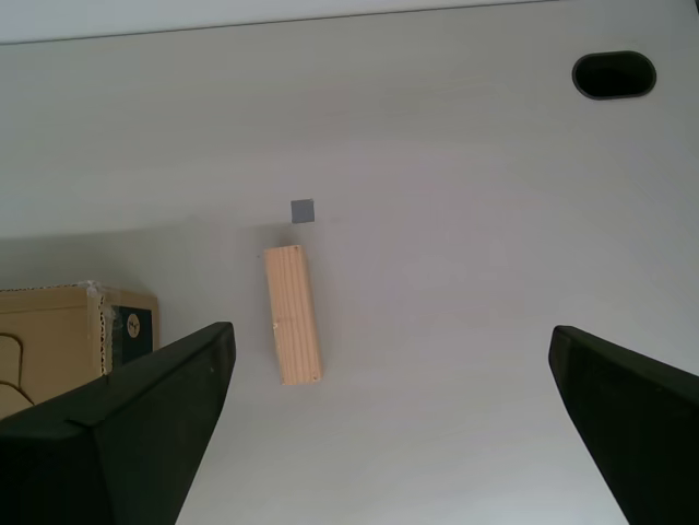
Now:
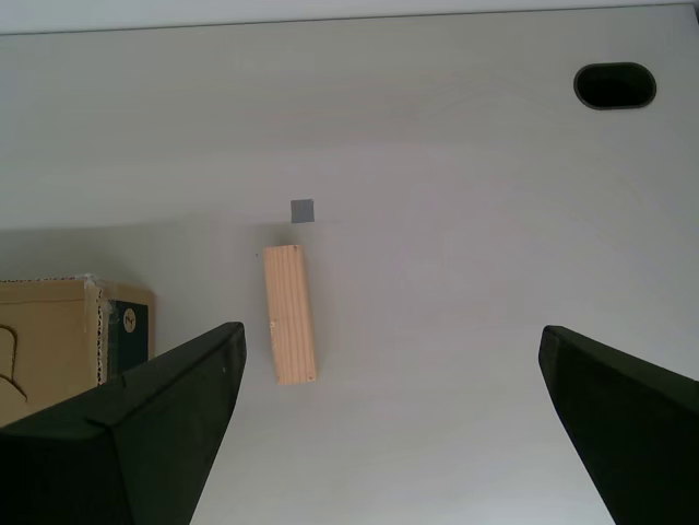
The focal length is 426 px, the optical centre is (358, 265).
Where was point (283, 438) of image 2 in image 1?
[290, 438]
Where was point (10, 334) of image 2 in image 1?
[15, 342]
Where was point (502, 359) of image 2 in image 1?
[508, 354]
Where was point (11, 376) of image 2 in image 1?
[18, 384]
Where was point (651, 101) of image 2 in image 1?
[651, 89]
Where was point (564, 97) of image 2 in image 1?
[562, 90]
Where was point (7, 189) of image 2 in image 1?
[8, 199]
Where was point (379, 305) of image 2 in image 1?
[382, 303]
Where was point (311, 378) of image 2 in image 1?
[316, 379]
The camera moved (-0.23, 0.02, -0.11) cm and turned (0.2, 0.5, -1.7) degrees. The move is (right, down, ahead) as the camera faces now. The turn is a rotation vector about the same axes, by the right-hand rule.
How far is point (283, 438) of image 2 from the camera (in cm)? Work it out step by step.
Same point in image 1: (290, 438)
Lens distortion: small
Without the rotation = (290, 438) rotated by (-0.2, -0.5, 1.7) degrees = (281, 438)
Parallax in x = 281 − 283 = -2 px, too small to triangulate
Depth ≈ 42.0 cm
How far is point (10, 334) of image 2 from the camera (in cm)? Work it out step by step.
Same point in image 1: (15, 342)
Lens distortion: small
Without the rotation = (15, 342) rotated by (-0.2, -0.5, 1.7) degrees = (6, 334)
Parallax in x = 6 − 10 = -4 px, too small to triangulate
Depth ≈ 40.7 cm
